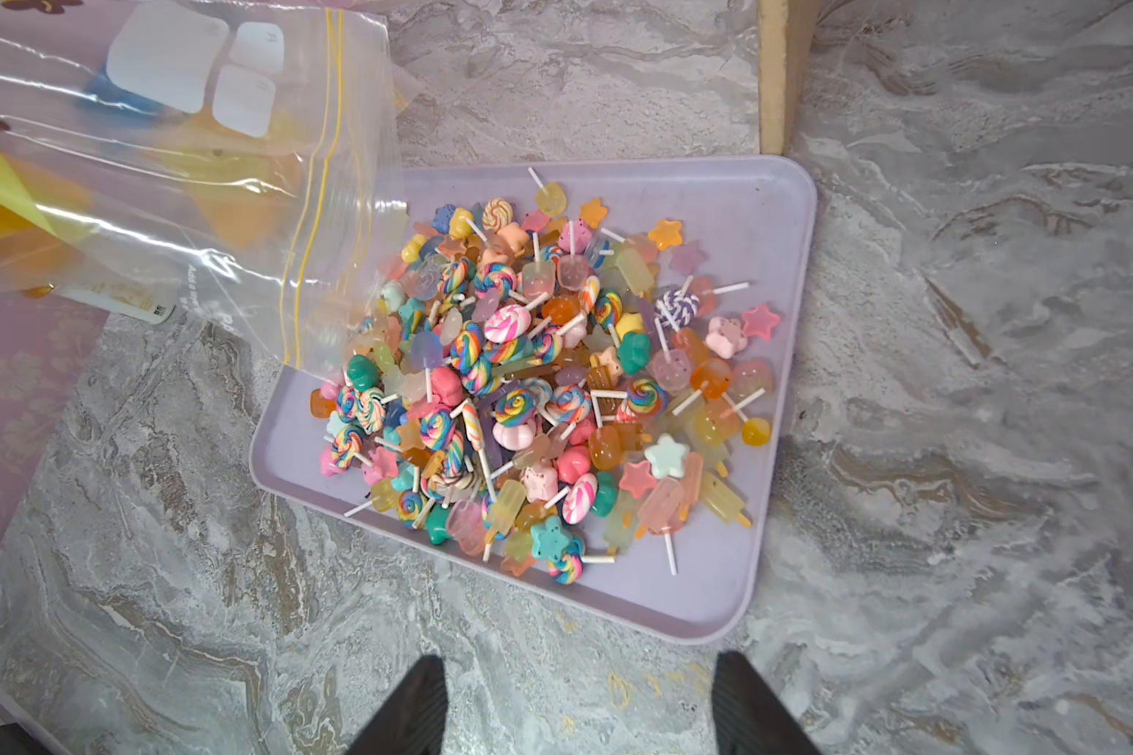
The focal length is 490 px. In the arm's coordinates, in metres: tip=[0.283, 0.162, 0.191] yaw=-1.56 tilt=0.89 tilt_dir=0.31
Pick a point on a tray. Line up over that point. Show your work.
Tray: pixel (690, 588)
Going straight down, the gripper lands at: (691, 639)
Error right in the picture ≈ 0.000 m
Error up in the picture ≈ 0.023 m
Picture right, in the arm's axes = (cos(yaw), sin(yaw)) = (cos(-1.56), sin(-1.56)) = (0.011, -1.000)
Picture up, in the arm's axes = (-sin(yaw), cos(yaw)) = (1.000, 0.011)
Move = error right · picture right + error up · picture up = 0.000 · (0.011, -1.000) + 0.023 · (1.000, 0.011) = (0.023, 0.000) m
Target = tip + move = (0.283, 0.162) + (0.023, 0.000) = (0.306, 0.162) m
Distance to move = √(0.023² + 0.000²) = 0.023 m
Lined up before moving (within 0.02 m)? 0.023 ≥ 0.02, so no
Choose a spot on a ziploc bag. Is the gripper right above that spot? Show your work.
Ziploc bag: pixel (137, 164)
Going straight down, the gripper lands at: (691, 639)
Error right in the picture ≈ -0.168 m
Error up in the picture ≈ 0.157 m
Picture right, in the arm's axes = (cos(yaw), sin(yaw)) = (cos(-1.56), sin(-1.56)) = (0.011, -1.000)
Picture up, in the arm's axes = (-sin(yaw), cos(yaw)) = (1.000, 0.011)
Move = error right · picture right + error up · picture up = -0.168 · (0.011, -1.000) + 0.157 · (1.000, 0.011) = (0.155, 0.170) m
Target = tip + move = (0.283, 0.162) + (0.155, 0.170) = (0.438, 0.332) m
Distance to move = √(0.155² + 0.170²) = 0.230 m
Lined up (within 0.02 m)? 0.230 ≥ 0.02, so no
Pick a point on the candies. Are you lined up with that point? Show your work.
Candies: pixel (539, 382)
Going straight down, the gripper lands at: (691, 639)
Error right in the picture ≈ -0.076 m
Error up in the picture ≈ 0.130 m
Picture right, in the arm's axes = (cos(yaw), sin(yaw)) = (cos(-1.56), sin(-1.56)) = (0.011, -1.000)
Picture up, in the arm's axes = (-sin(yaw), cos(yaw)) = (1.000, 0.011)
Move = error right · picture right + error up · picture up = -0.076 · (0.011, -1.000) + 0.130 · (1.000, 0.011) = (0.129, 0.077) m
Target = tip + move = (0.283, 0.162) + (0.129, 0.077) = (0.412, 0.239) m
Distance to move = √(0.129² + 0.077²) = 0.150 m
Lined up (within 0.02 m)? 0.150 ≥ 0.02, so no
